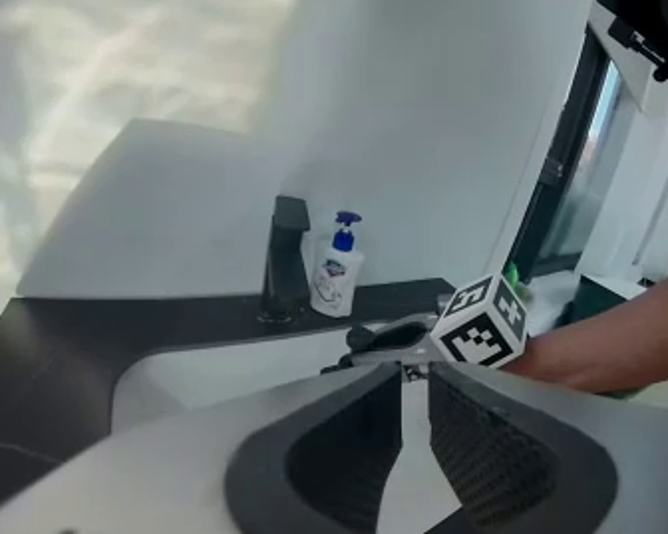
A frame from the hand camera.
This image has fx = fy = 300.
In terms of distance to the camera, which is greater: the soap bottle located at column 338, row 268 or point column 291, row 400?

Farther: the soap bottle located at column 338, row 268

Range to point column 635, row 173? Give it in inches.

50.2 in or so.

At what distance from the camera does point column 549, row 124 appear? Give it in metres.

Its depth is about 0.596 m.

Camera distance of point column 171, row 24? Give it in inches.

About 11.3 in.

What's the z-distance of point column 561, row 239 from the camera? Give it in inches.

It's 59.5 in away.

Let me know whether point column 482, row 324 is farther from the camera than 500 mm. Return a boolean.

false

